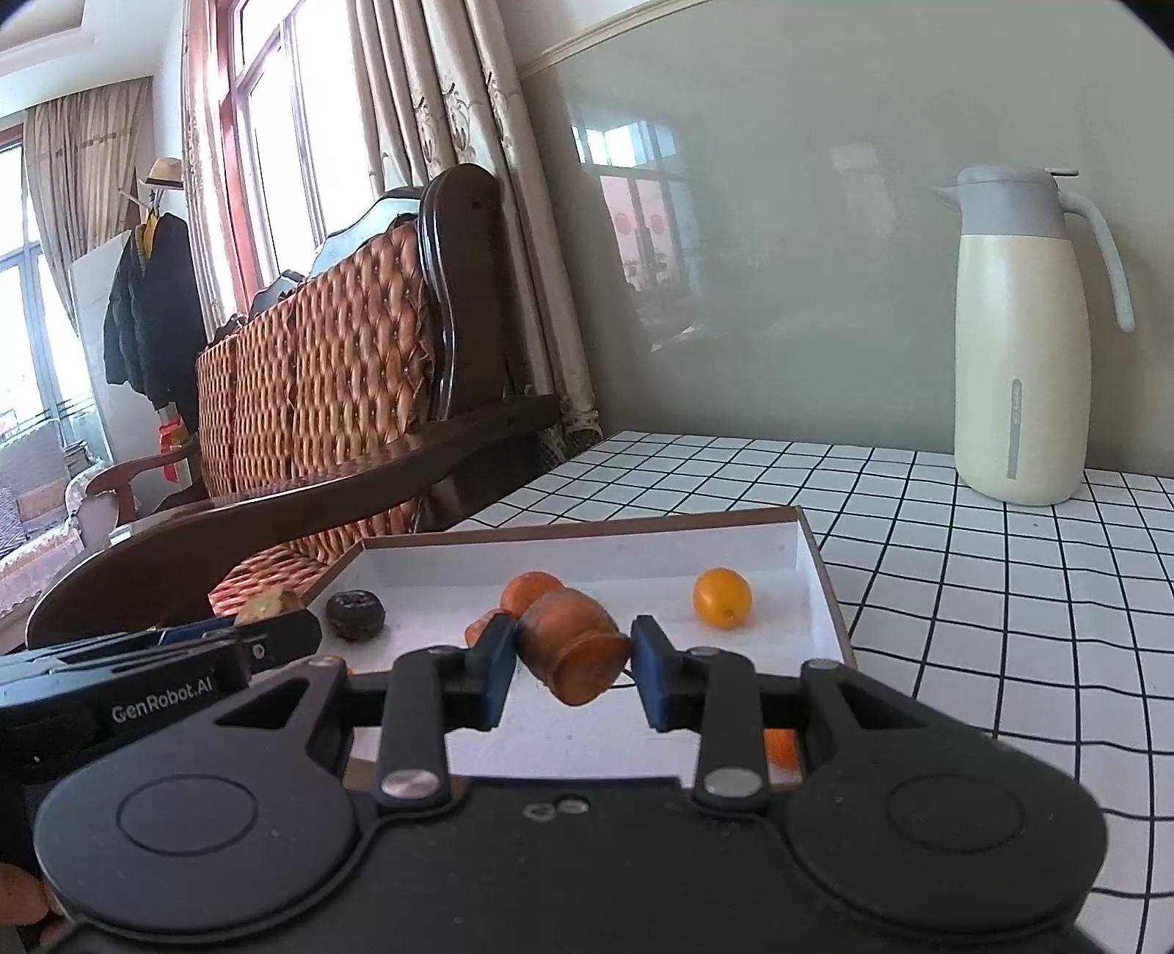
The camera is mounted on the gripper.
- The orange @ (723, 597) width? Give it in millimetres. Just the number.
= 34
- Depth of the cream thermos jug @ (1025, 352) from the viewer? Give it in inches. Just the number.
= 11.6
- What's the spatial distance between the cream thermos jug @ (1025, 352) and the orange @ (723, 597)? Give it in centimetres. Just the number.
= 30.2
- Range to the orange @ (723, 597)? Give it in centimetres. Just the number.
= 29.4
